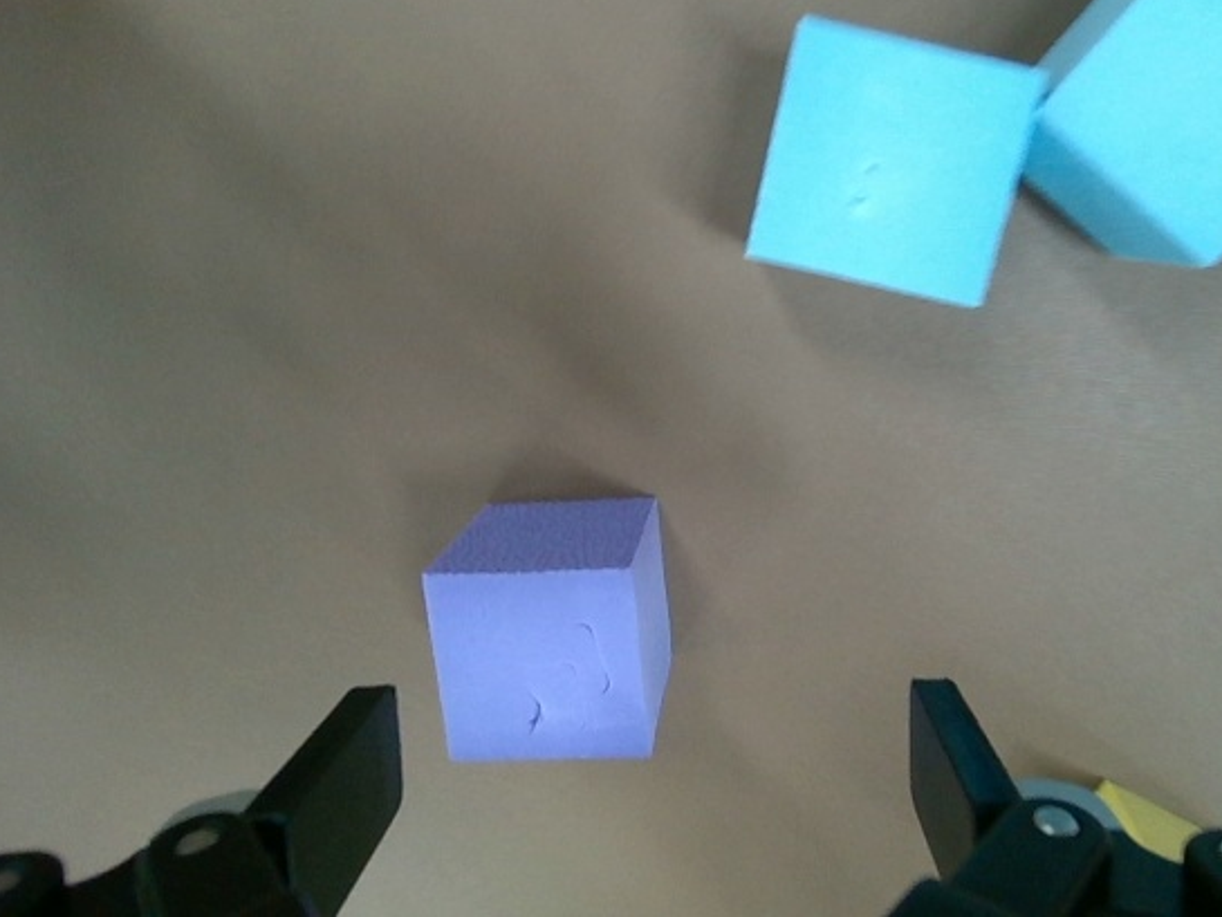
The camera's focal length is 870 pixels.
[request] Looking at the gripper camera image, is the blue block at [902, 133] narrower than 3 centimeters? Return a boolean.
[reply] false
[request] Toward the placed blue foam cube at [550, 624] in the image: is the blue block at [902, 133] moved up or down?
[reply] down
[request] Toward which side of the frame must the blue block at [902, 133] be moved to get to the placed blue foam cube at [550, 624]? Say left or right.
[reply] left
